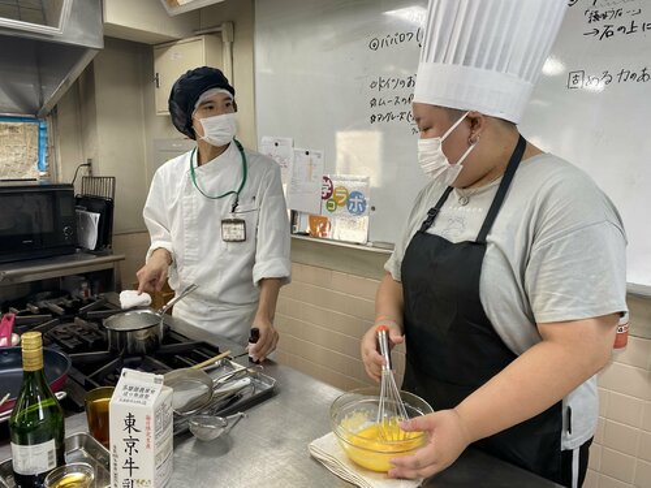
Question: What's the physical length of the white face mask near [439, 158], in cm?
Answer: 16.7 centimetres

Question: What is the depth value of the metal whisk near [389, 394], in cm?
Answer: 145.8 centimetres

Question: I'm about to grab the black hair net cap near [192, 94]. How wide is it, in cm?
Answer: 22.5 centimetres

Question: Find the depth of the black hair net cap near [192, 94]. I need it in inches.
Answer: 82.5 inches

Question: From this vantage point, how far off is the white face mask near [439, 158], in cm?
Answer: 145.3 centimetres

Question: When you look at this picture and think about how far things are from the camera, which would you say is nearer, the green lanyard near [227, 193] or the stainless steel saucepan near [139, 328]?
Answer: the stainless steel saucepan

